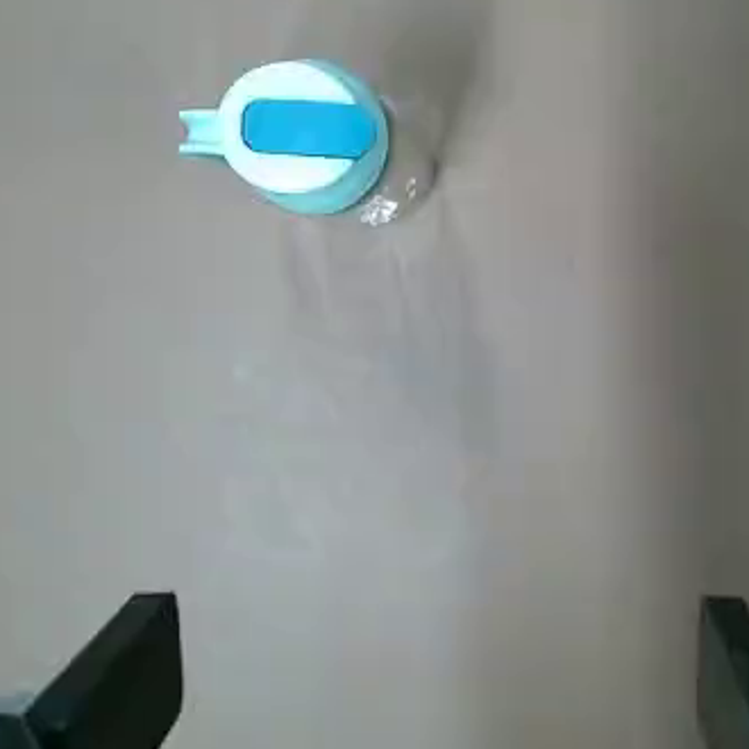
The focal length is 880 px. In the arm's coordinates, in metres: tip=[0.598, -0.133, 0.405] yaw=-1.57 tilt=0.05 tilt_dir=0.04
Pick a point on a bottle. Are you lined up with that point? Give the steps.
Bottle: at (303, 130)
Where the gripper would land: (491, 354)
Gap right in the picture ≈ -0.071 m
Gap up in the picture ≈ 0.113 m
Picture right, in the arm's axes = (cos(yaw), sin(yaw)) = (cos(-1.57), sin(-1.57)) = (0.001, -1.000)
Picture up, in the arm's axes = (-sin(yaw), cos(yaw)) = (1.000, 0.001)
Move = gap right × picture right + gap up × picture up = -0.071 × (0.001, -1.000) + 0.113 × (1.000, 0.001) = (0.113, 0.071) m
Target = tip + move = (0.598, -0.133) + (0.113, 0.071) = (0.711, -0.062) m
Distance to move = √(0.113² + 0.071²) = 0.133 m
Lined up (within 0.02 m)? 0.133 ≥ 0.02, so no
